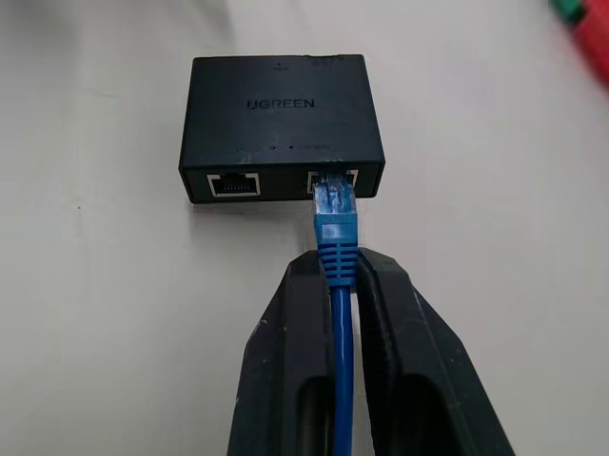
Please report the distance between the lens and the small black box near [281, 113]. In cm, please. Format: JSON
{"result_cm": 11.0}

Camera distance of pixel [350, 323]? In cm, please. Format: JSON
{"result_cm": 9.2}

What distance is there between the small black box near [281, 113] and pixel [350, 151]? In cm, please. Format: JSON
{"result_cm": 2.4}

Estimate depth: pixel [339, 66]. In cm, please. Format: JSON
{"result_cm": 12.3}

